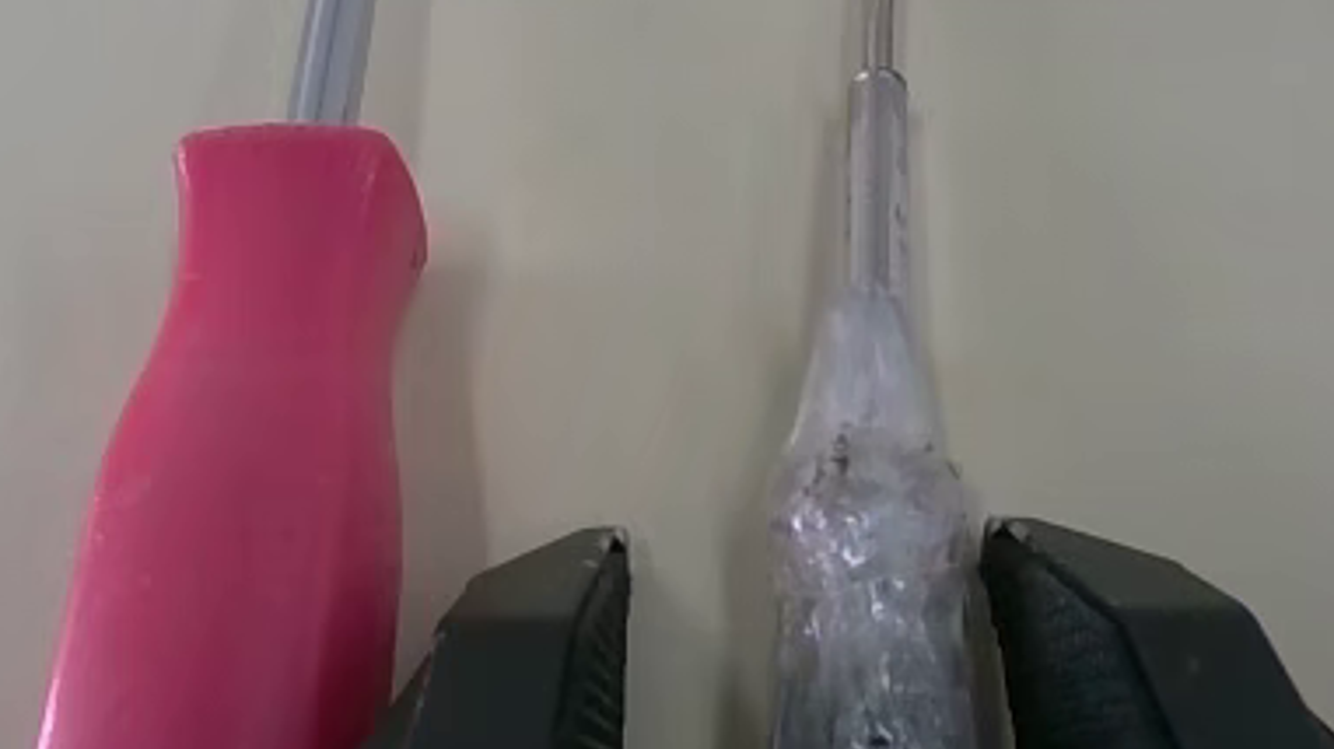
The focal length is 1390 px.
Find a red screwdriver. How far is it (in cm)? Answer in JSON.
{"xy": [225, 649], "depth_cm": 8.6}
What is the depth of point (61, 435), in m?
0.11
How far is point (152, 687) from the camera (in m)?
0.09
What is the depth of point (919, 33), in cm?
12.9
